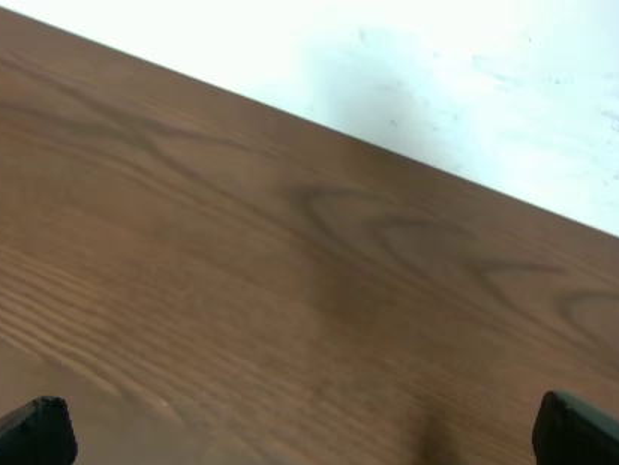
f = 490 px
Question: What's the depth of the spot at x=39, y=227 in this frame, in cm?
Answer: 47.5 centimetres

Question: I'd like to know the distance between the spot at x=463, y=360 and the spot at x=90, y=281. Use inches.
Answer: 14.3 inches

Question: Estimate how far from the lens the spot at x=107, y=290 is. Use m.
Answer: 0.453 metres

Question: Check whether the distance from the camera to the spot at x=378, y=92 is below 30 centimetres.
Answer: nope

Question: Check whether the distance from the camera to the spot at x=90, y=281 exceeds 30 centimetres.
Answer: yep

